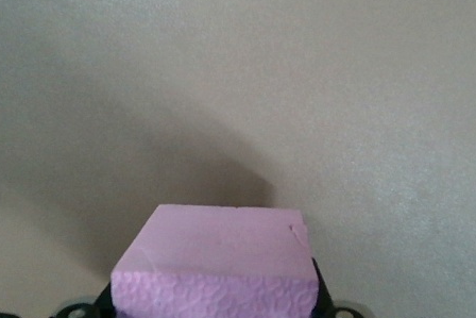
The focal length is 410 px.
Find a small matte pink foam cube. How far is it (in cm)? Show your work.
Position in the image: (215, 283)
Edges: (113, 294), (316, 294)
Span in pixels = 316 - 113 = 203 px
Physical span ≈ 5.8 cm
Depth = focal length · physical span / span in pixels = 410 · 5.8 / 203 = 11.7 cm
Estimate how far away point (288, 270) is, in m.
0.120
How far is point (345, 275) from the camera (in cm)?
20.1
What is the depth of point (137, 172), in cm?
19.2
